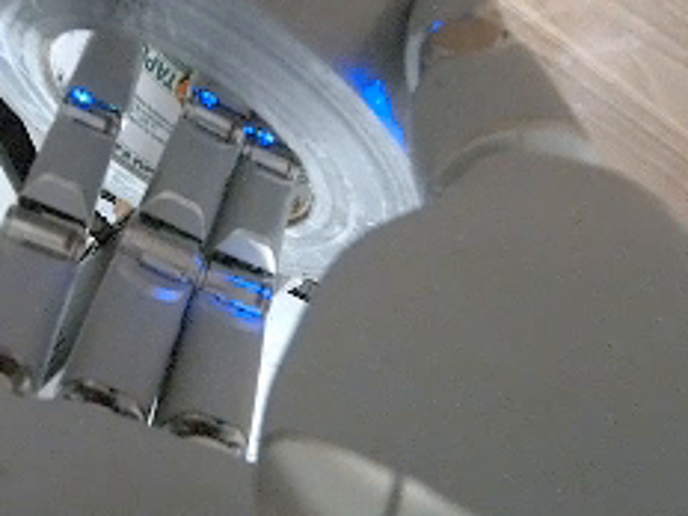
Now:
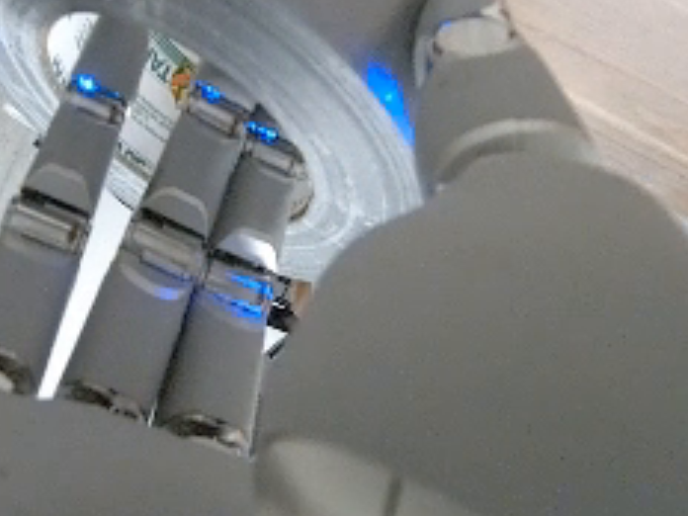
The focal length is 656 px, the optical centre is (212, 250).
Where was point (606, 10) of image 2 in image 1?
out of view
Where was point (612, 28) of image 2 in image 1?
out of view
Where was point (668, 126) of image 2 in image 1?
out of view
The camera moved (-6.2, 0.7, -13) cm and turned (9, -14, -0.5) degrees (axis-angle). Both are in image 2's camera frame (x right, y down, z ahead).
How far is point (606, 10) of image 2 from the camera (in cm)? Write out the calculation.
In image 1: out of view, so can't triangulate
Estimated depth ~ 28.6 cm
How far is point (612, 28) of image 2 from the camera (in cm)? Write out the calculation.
In image 1: out of view, so can't triangulate
Estimated depth ~ 29.4 cm
